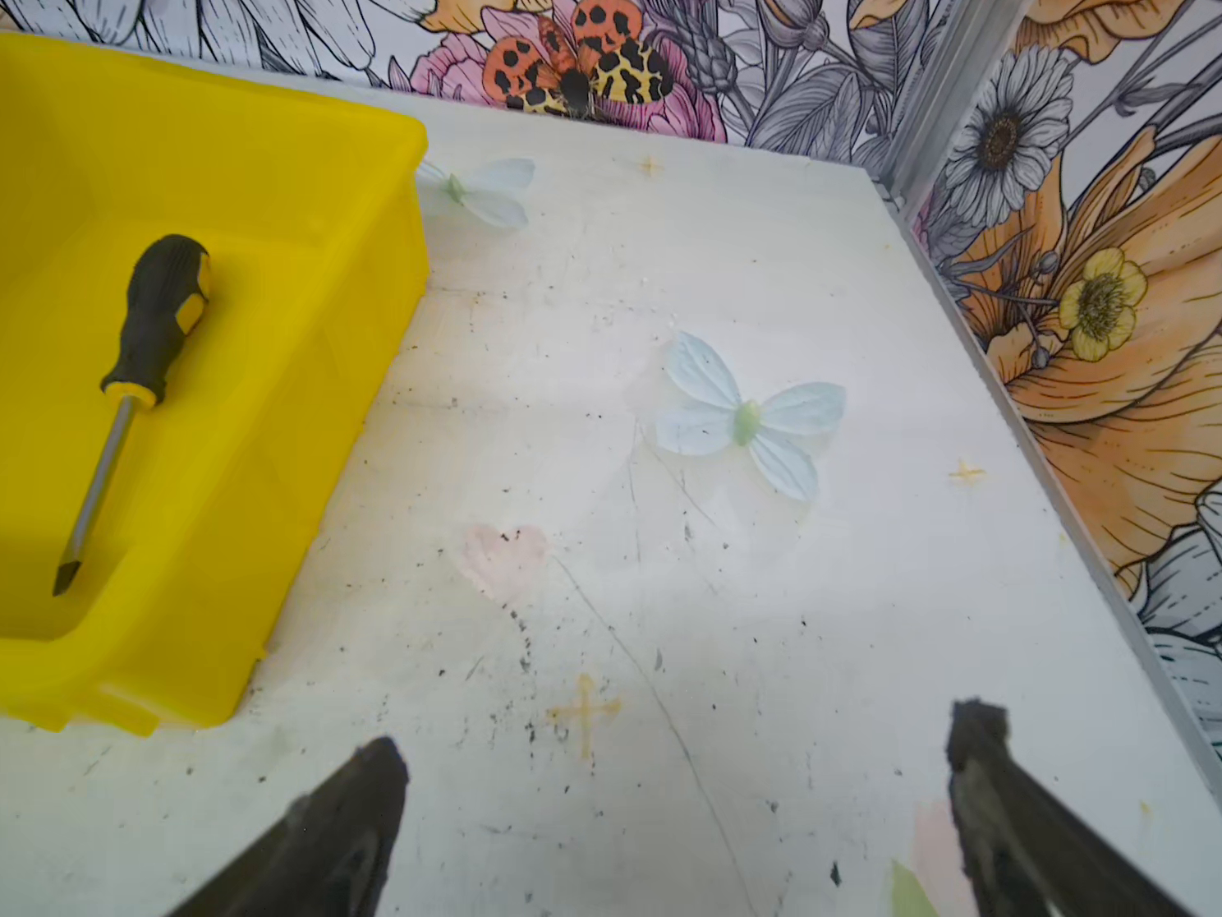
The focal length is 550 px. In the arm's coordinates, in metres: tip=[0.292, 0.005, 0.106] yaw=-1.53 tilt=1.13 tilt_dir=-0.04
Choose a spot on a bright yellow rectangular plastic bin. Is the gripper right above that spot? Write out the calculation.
Bright yellow rectangular plastic bin: at (75, 151)
Spot straight below the gripper: (613, 826)
Offset right in the picture: about -0.266 m
Offset up in the picture: about 0.241 m
Picture right, in the arm's axes = (cos(yaw), sin(yaw)) = (cos(-1.53), sin(-1.53)) = (0.041, -0.999)
Picture up, in the arm's axes = (-sin(yaw), cos(yaw)) = (0.999, 0.041)
Move = offset right * picture right + offset up * picture up = -0.266 * (0.041, -0.999) + 0.241 * (0.999, 0.041) = (0.230, 0.276) m
New position = tip + move = (0.292, 0.005) + (0.230, 0.276) = (0.522, 0.281) m
Length of the move = sqrt(0.230^2 + 0.276^2) = 0.359 m
Lined up (within 0.02 m)? 0.359 >= 0.02, so no
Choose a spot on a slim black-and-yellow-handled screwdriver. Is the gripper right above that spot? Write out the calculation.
Slim black-and-yellow-handled screwdriver: at (168, 288)
Spot straight below the gripper: (613, 826)
Offset right in the picture: about -0.202 m
Offset up in the picture: about 0.175 m
Picture right, in the arm's axes = (cos(yaw), sin(yaw)) = (cos(-1.53), sin(-1.53)) = (0.041, -0.999)
Picture up, in the arm's axes = (-sin(yaw), cos(yaw)) = (0.999, 0.041)
Move = offset right * picture right + offset up * picture up = -0.202 * (0.041, -0.999) + 0.175 * (0.999, 0.041) = (0.167, 0.209) m
New position = tip + move = (0.292, 0.005) + (0.167, 0.209) = (0.459, 0.214) m
Length of the move = sqrt(0.167^2 + 0.209^2) = 0.268 m
Lined up (within 0.02 m)? 0.268 >= 0.02, so no
